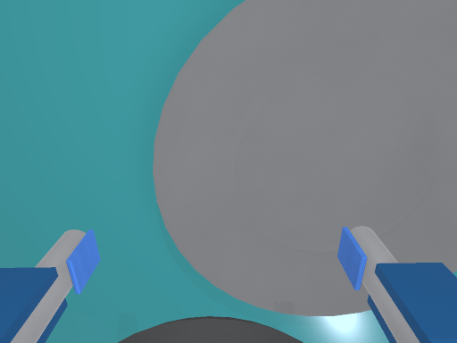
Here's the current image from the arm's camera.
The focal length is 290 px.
Horizontal and vertical move so the jaws point at the plate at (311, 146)? Use millimetres. Answer in JSON. Use signs: + is right and down.
Answer: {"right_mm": 63, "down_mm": -15}
which way in the cam pic up or down so the jaws face pixel (361, 319)
Answer in JSON.
Answer: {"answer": "down"}
hmm, pixel (361, 319)... left of my hand or right? Answer in JSON.
Answer: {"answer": "right"}
Find the offset of pixel (15, 261) from the fingertip point, expressed in the gripper frame. Use millimetres. Answer in JSON. Positive means right and down and forward.
Answer: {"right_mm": -178, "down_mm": 91, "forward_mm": 94}
Can you confirm the jaws are lined up with pixel (203, 185) to within 30 mm? Answer in JSON.
Answer: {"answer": true}
how far do the fingers have to go forward to get to the plate
Use millimetres. Answer in JSON.
Answer: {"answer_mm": 87}
